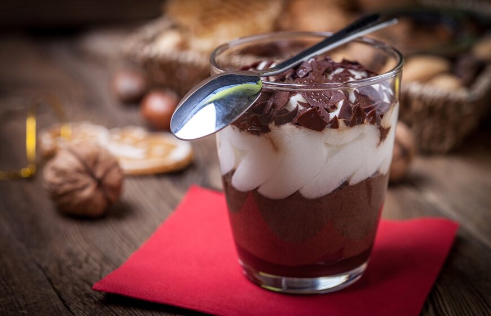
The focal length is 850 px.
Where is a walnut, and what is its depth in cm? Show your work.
Pixel: (83, 179)
Edge pixels: (44, 169), (121, 189)
Span in pixels = sqrt((121 - 44)^2 + (189 - 169)^2) = 80 px
Physical span ≈ 3.9 cm
Distance from the camera = focal length * physical span / span in pixels = 850 * 3.9 / 80 = 41.4 cm
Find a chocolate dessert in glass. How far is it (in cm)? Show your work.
Pixel: (308, 161)
Edge pixels: (294, 292), (324, 34)
Span in pixels = sqrt((324 - 294)^2 + (292 - 34)^2) = 260 px
Physical span ≈ 10.3 cm
Distance from the camera = focal length * physical span / span in pixels = 850 * 10.3 / 260 = 33.7 cm
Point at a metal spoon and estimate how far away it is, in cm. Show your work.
Pixel: (248, 84)
Edge pixels: (170, 128), (394, 17)
Span in pixels = sqrt((394 - 170)^2 + (128 - 17)^2) = 250 px
Physical span ≈ 9.3 cm
Distance from the camera = focal length * physical span / span in pixels = 850 * 9.3 / 250 = 31.6 cm
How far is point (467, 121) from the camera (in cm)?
49.6
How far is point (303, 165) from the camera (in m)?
0.329
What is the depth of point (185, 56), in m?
0.544
